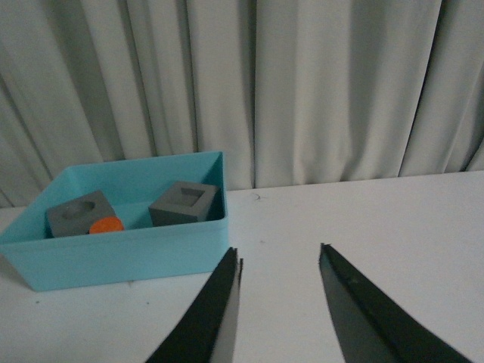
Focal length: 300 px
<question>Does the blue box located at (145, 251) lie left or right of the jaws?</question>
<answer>Left.</answer>
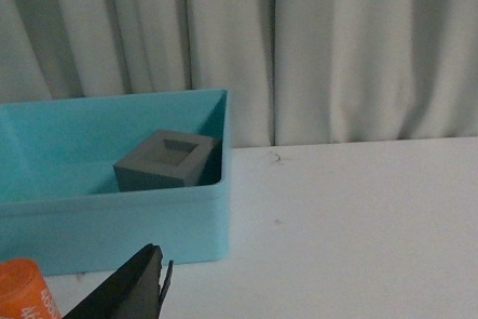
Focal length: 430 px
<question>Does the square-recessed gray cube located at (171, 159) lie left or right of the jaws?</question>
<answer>Left.</answer>
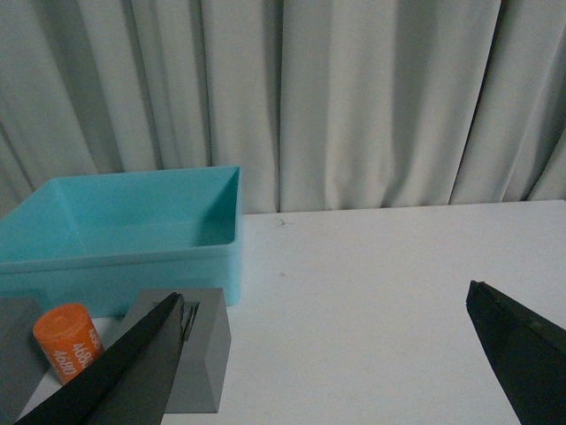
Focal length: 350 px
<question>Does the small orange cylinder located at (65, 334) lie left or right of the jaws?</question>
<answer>Left.</answer>
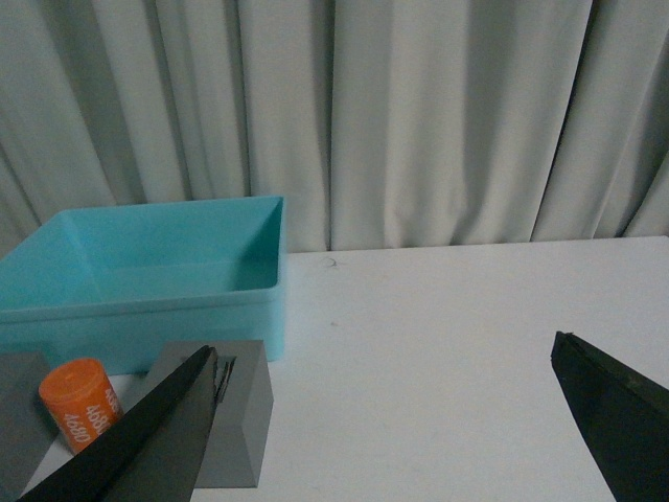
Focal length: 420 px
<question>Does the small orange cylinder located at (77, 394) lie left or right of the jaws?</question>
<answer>Left.</answer>
